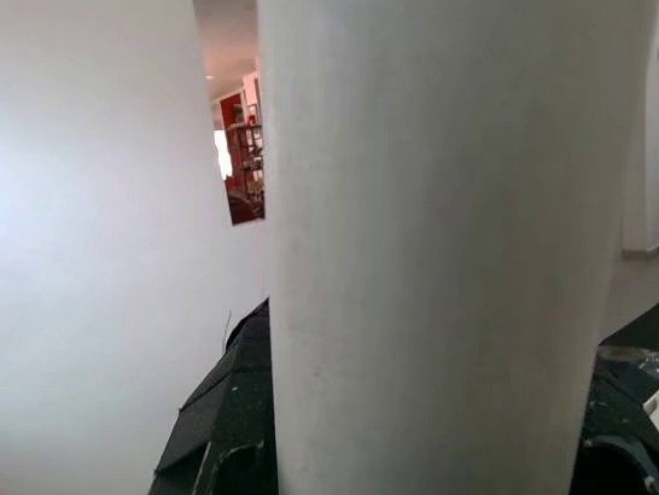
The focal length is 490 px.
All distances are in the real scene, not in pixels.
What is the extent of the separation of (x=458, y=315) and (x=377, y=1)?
35 mm

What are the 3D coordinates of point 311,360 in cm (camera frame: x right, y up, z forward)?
(-0.2, -1.3, 5.6)

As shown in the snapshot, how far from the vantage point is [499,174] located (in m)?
0.051

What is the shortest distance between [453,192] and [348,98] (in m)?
0.015

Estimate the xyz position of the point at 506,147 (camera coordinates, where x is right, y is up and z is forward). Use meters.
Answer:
(0.019, 0.010, 0.050)

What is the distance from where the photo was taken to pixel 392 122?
51 mm

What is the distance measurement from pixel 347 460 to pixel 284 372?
12mm

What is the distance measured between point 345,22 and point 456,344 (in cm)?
3.7

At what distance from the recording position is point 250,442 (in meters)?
0.058

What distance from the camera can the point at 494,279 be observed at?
54mm

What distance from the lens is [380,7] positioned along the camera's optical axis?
0.049 m

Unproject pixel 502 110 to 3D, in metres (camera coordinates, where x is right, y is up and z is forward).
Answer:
(0.018, 0.014, 0.049)

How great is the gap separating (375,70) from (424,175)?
1.2cm

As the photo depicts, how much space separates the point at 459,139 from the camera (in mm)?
50

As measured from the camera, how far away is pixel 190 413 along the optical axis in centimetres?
6.7

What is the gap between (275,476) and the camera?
0.198ft

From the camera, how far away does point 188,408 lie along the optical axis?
0.069 meters
